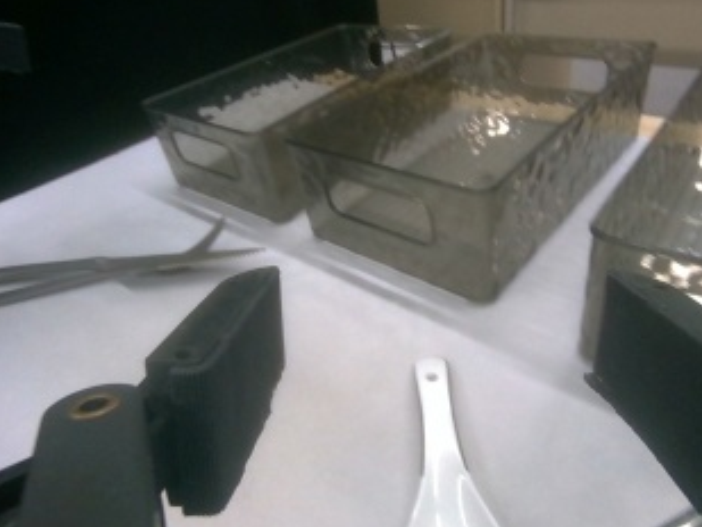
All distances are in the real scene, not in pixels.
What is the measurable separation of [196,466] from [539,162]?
24.4 cm

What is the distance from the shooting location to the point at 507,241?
0.877 ft

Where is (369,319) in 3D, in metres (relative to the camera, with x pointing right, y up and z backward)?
(0.011, -0.032, -0.289)

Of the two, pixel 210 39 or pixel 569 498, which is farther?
pixel 210 39

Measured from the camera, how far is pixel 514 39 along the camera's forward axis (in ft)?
1.44

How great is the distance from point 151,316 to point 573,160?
0.943ft

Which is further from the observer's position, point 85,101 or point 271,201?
point 85,101

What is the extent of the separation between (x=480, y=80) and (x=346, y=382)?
1.131 feet

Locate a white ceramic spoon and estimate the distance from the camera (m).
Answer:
[437, 446], 0.208 m

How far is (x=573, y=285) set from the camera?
0.920 feet

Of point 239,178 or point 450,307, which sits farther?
point 239,178

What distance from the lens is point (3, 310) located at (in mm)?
360

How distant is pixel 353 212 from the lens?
0.32m

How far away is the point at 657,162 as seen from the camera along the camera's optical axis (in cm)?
26.5

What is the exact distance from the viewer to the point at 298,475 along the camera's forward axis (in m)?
0.22

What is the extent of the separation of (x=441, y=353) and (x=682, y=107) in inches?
8.39

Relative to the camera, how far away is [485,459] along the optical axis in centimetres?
20.8

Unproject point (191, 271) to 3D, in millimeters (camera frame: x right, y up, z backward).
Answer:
(-111, -6, -360)
